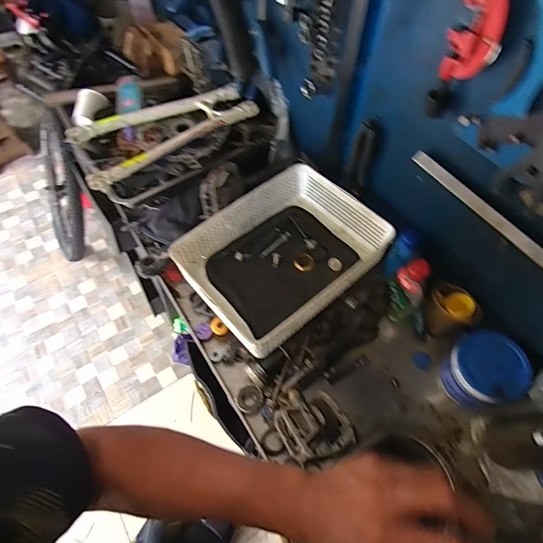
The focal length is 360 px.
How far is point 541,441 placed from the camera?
46.1 cm

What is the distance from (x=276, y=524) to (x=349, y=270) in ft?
1.230

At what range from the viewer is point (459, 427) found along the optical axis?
1.915ft

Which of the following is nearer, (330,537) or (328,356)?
(330,537)

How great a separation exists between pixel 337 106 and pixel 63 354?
4.768 feet

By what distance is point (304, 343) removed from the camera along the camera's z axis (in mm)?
641

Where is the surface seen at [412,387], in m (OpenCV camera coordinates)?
(0.242, 0.200, 0.622)

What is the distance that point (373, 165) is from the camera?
66.4 centimetres

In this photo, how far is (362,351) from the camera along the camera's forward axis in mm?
661

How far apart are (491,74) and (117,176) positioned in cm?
62.1

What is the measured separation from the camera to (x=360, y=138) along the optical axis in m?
0.636

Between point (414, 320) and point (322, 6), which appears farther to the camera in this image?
point (414, 320)

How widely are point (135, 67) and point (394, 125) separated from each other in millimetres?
849

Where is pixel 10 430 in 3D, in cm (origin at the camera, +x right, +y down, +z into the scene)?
(-21.1, 12.9, 29.3)

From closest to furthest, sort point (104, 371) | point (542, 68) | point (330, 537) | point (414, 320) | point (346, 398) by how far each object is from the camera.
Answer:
point (330, 537) < point (542, 68) < point (346, 398) < point (414, 320) < point (104, 371)

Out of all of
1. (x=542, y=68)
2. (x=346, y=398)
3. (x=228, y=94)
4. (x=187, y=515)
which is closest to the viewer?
(x=187, y=515)

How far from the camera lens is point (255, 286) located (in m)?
0.674

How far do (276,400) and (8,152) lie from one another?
7.348 ft

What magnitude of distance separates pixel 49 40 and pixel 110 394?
123.3cm

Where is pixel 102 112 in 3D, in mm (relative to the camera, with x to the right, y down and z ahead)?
(-405, -382, 868)

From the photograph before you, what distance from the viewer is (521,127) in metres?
0.413

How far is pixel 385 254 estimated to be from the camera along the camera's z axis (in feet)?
2.210

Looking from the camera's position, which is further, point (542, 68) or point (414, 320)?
point (414, 320)
